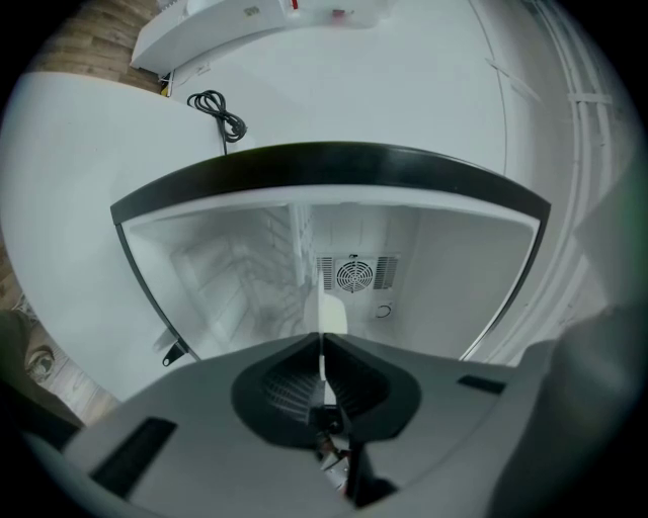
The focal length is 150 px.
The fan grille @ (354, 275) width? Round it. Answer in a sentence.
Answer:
Edge to edge, the fan grille @ (354, 275) spans 8cm.
